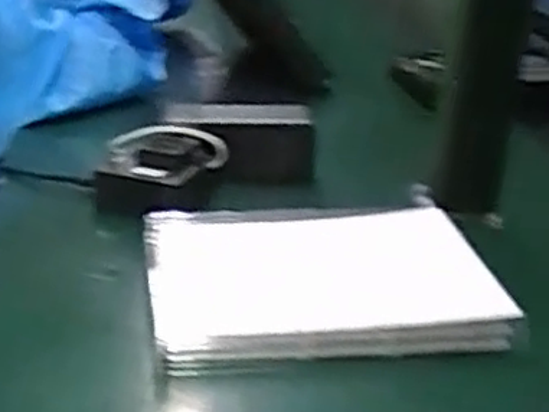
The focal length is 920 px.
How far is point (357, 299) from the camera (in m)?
0.589
